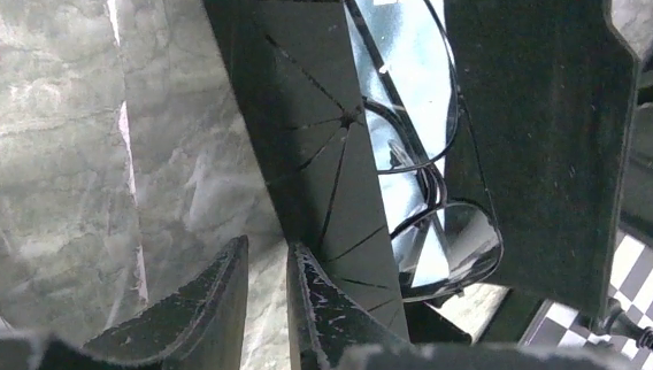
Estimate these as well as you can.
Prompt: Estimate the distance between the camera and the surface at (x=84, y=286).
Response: 12.4 centimeters

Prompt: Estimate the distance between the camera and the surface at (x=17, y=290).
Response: 11.3 centimeters

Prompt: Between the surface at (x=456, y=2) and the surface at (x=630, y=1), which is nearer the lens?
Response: the surface at (x=456, y=2)

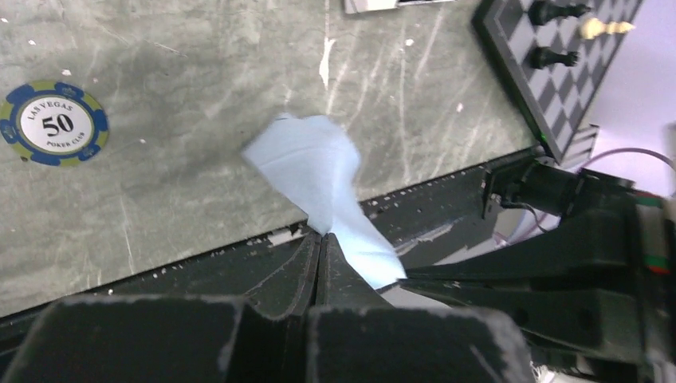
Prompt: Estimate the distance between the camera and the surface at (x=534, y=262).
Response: 15.3 centimeters

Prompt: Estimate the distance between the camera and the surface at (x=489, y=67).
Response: 36.7 centimeters

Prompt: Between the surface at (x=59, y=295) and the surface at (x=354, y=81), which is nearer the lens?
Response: the surface at (x=59, y=295)

